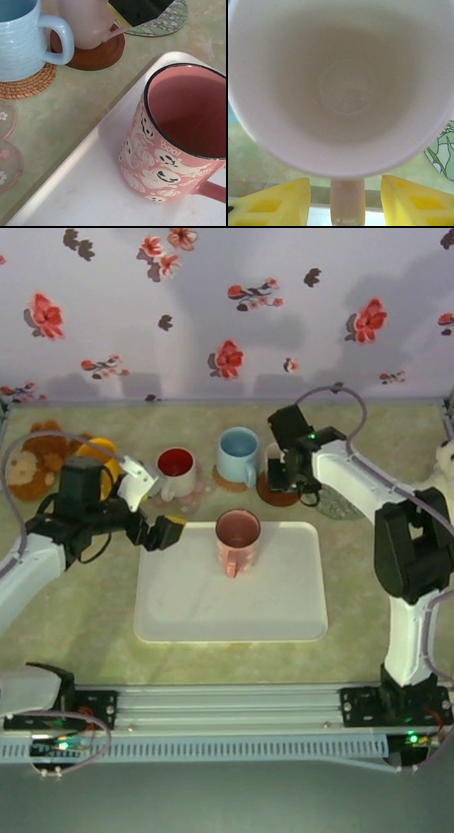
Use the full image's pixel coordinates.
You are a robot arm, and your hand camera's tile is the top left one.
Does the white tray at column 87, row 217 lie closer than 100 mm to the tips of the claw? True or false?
False.
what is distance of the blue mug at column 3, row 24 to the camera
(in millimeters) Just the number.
265
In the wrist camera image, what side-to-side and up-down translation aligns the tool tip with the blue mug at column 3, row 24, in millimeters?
102 to the left, 17 up
